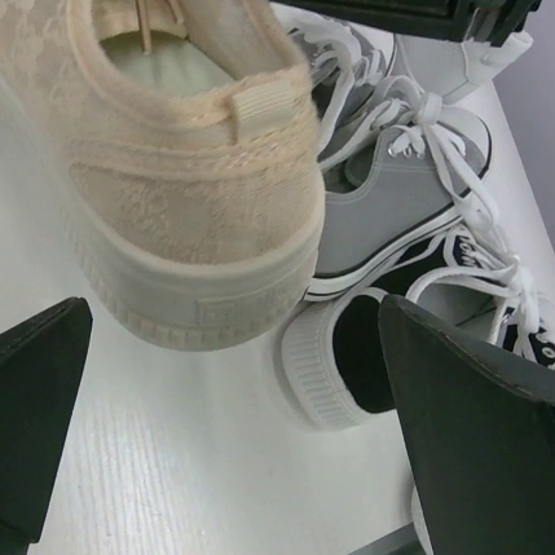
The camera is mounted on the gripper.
axial distance tip to the grey shoe @ [405, 170] = 16.8 cm.
jaw tips to the beige shoe @ [177, 150] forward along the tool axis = 0.8 cm.
left or right from the jaws to the beige shoe @ [177, 150] = Left.
required lateral move for the grey shoe @ [405, 170] = Right.
